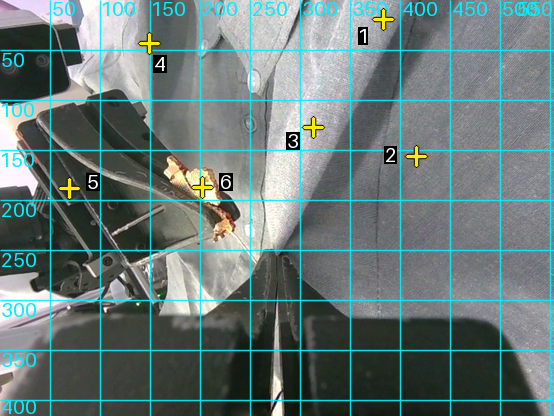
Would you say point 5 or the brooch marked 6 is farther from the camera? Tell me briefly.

Point 5, by depth.

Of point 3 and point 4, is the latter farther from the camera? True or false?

True.

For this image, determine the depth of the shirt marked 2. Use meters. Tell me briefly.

I'd say 0.147m.

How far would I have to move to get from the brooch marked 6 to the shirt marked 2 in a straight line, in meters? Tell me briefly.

I'd say 0.098m.

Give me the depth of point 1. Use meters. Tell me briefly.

The camera is 0.129m from point 1.

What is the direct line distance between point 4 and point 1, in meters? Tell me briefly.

About 0.201m, straight-line.

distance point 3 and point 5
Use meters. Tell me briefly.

0.143m

